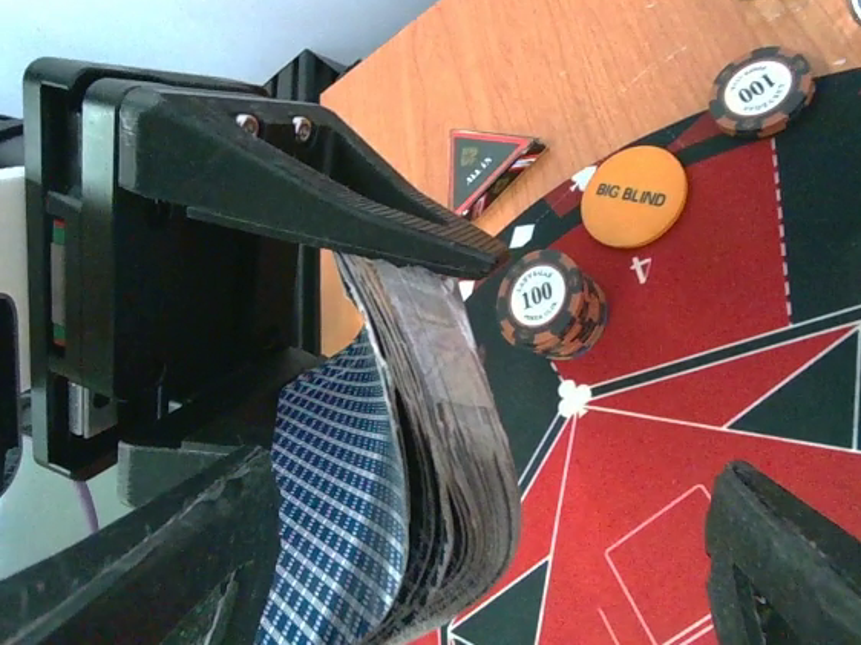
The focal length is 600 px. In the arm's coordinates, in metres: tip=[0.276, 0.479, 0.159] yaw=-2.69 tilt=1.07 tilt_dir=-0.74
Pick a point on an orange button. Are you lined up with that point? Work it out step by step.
Orange button: pixel (635, 196)
Going straight down, the gripper lands at: (742, 529)
Gap right in the image ≈ -0.019 m
Gap up in the image ≈ 0.136 m
Image right, in the arm's axes = (cos(yaw), sin(yaw)) = (cos(-2.69), sin(-2.69)) = (-0.900, -0.436)
Image up, in the arm's axes = (-sin(yaw), cos(yaw)) = (0.436, -0.900)
Move = gap right × image right + gap up × image up = -0.019 × (-0.900, -0.436) + 0.136 × (0.436, -0.900) = (0.076, -0.114) m
Target = tip + move = (0.276, 0.479) + (0.076, -0.114) = (0.352, 0.365) m
Length of the move = √(0.076² + (-0.114)²) = 0.137 m
Lined up (within 0.02 m)? 0.137 ≥ 0.02, so no
